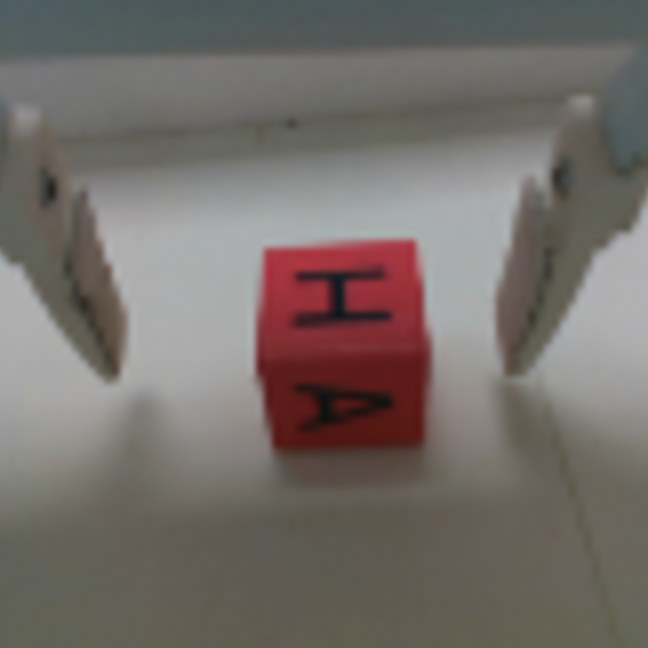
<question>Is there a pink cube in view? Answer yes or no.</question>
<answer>yes</answer>
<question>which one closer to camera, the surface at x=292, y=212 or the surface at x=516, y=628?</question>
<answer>It looks like the surface at x=516, y=628 is nearer.</answer>
